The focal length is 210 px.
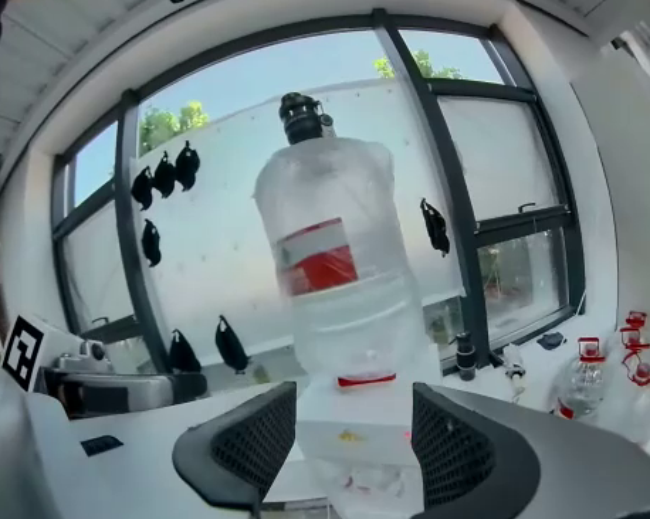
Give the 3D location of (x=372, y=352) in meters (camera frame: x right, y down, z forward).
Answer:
(0.075, 0.149, 0.317)

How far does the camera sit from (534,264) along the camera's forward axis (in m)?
0.95

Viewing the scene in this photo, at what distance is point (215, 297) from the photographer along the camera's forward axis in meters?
1.02

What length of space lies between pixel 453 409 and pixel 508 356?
1.19 metres

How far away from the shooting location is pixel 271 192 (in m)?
0.36

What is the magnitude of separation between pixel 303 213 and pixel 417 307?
24.6 cm

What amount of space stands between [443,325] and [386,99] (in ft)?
4.00

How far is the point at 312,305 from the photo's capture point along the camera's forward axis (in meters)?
0.34

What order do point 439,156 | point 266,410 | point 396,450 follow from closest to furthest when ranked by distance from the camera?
point 266,410 → point 396,450 → point 439,156

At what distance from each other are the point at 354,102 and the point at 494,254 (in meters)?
1.08

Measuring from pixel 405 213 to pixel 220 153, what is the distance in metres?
0.97

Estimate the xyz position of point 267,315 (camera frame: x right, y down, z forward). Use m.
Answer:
(-0.281, 0.267, 1.003)

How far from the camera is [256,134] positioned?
101.0cm

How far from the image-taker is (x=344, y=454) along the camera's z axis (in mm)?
303

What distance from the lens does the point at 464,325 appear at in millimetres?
936

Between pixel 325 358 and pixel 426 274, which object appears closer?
pixel 325 358

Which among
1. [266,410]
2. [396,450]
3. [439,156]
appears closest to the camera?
[266,410]

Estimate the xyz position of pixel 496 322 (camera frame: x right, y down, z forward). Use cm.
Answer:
(95.7, 33.9, 95.1)

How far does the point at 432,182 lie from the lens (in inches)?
37.80

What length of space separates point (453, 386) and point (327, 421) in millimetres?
847

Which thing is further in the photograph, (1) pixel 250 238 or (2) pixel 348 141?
(1) pixel 250 238

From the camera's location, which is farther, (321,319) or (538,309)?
(538,309)

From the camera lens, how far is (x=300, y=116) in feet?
1.33
